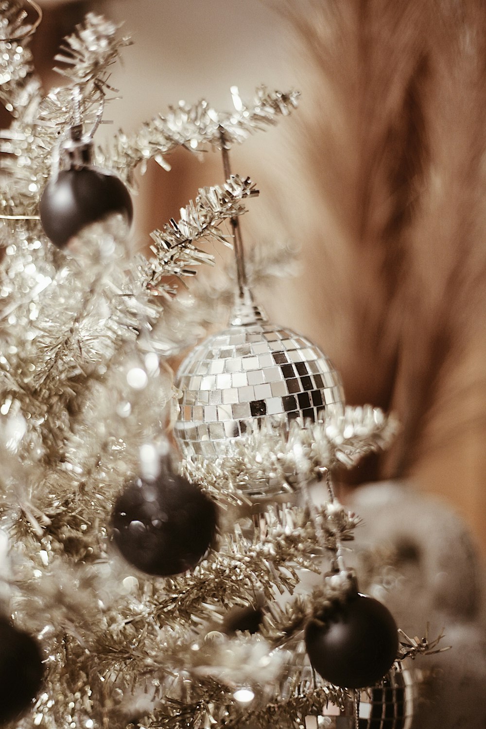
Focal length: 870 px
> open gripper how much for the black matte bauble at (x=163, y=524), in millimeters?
32 mm
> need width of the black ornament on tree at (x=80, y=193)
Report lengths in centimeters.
4.0 cm
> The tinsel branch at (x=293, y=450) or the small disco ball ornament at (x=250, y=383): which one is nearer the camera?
The tinsel branch
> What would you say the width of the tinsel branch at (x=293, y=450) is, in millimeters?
23 mm
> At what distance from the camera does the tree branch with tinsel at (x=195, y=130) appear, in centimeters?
32.2 cm
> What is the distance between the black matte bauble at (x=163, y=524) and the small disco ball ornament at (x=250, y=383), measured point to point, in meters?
0.098 m
